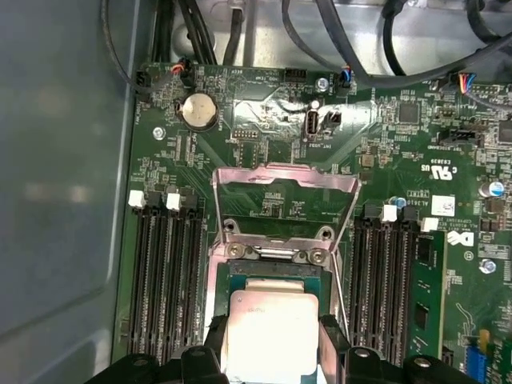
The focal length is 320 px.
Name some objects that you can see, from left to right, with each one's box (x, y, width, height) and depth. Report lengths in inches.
- black cable: [100, 0, 74, 94], 6.7 in
- green motherboard: [113, 66, 399, 317], 6.5 in
- black RAM slot: [128, 213, 21, 141], 7.2 in
- black RAM slot: [146, 215, 22, 141], 7.2 in
- black cable: [150, 0, 13, 62], 8.0 in
- black cable: [159, 0, 16, 62], 8.2 in
- black RAM slot: [162, 218, 23, 145], 7.2 in
- black cable: [178, 0, 29, 64], 7.9 in
- black RAM slot: [182, 219, 20, 127], 7.2 in
- black cable: [186, 0, 32, 65], 7.9 in
- metal CPU socket bracket: [205, 163, 156, 156], 6.9 in
- black cable: [222, 9, 21, 57], 8.1 in
- black cable: [282, 0, 60, 73], 5.4 in
- black cable: [316, 0, 196, 89], 5.3 in
- black cable: [382, 15, 24, 61], 7.5 in
- black cable: [464, 91, 48, 23], 6.9 in
- black cable: [466, 0, 46, 56], 6.8 in
- blue connector: [466, 346, 21, 38], 6.7 in
- silver capacitor: [478, 182, 27, 16], 6.8 in

